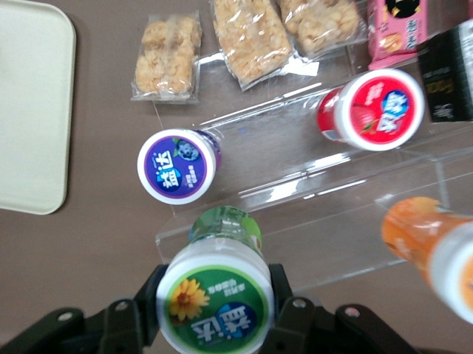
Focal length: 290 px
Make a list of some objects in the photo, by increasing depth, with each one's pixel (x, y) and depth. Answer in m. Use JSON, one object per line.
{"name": "orange gum bottle", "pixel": [418, 230], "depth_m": 0.180}
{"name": "black box", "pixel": [446, 59], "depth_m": 0.220}
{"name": "pink snack package", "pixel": [396, 27], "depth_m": 0.278}
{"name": "white plastic tray", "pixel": [38, 40], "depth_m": 0.356}

